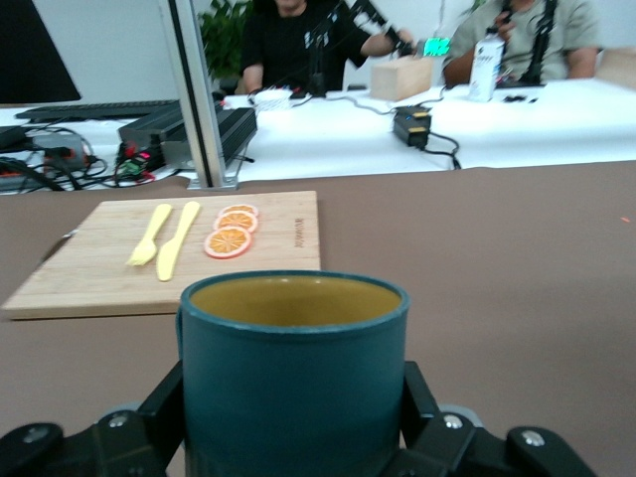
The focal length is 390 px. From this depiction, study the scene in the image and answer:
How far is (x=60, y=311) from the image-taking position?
0.391 meters

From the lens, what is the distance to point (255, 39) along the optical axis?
1740 mm

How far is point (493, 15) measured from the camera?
1539mm

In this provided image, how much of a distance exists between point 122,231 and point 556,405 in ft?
1.685

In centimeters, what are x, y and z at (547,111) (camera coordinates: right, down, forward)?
(56.9, -33.0, 96.2)

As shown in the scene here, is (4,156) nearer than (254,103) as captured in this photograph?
Yes

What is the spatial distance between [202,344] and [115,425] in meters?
0.034

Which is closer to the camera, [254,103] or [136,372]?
[136,372]

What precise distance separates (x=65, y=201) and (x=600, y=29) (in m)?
1.809

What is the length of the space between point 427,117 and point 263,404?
865 mm

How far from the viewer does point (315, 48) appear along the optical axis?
1471 mm

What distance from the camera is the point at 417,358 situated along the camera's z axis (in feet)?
1.098

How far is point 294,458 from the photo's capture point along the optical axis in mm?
103

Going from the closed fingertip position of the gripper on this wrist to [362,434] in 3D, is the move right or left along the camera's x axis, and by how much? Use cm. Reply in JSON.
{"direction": "right", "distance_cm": 2.2}

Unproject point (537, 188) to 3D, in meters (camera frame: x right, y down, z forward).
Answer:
(0.336, -0.085, 0.595)

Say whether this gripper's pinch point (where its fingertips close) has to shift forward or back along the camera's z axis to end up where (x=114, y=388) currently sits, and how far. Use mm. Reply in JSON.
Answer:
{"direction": "forward", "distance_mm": 158}

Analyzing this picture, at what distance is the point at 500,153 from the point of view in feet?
2.420

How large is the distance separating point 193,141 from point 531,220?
0.502 m

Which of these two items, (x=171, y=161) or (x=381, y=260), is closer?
(x=381, y=260)

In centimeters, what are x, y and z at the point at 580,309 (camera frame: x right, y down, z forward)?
(25.5, 6.5, 37.5)

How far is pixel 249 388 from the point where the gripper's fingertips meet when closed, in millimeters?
70

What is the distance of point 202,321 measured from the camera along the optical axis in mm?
103

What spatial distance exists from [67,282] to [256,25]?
5.487ft

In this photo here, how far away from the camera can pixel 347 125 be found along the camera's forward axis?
93.1cm

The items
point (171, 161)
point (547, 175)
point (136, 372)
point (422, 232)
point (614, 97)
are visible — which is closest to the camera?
point (136, 372)

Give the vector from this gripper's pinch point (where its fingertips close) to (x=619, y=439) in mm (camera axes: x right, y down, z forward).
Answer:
(219, 76, 104)

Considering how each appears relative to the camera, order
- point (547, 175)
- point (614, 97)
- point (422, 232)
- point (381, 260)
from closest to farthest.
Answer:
point (381, 260)
point (422, 232)
point (547, 175)
point (614, 97)
